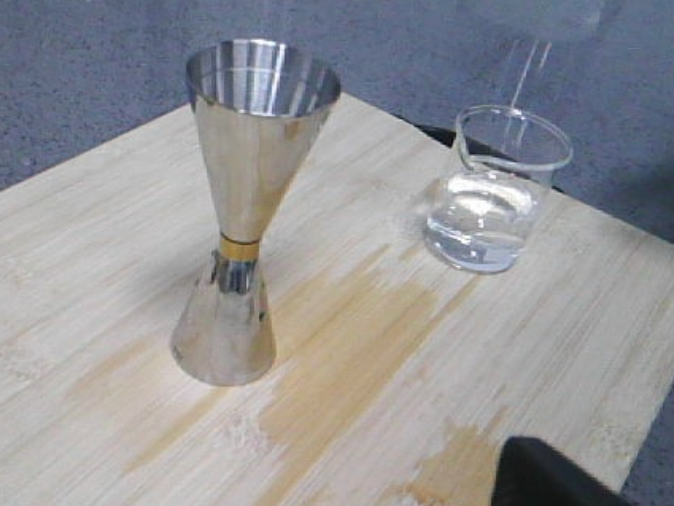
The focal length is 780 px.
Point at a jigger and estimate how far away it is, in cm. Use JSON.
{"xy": [263, 94], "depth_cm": 24.6}
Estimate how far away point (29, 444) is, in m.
0.259
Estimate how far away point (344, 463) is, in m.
0.269
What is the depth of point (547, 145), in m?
0.342
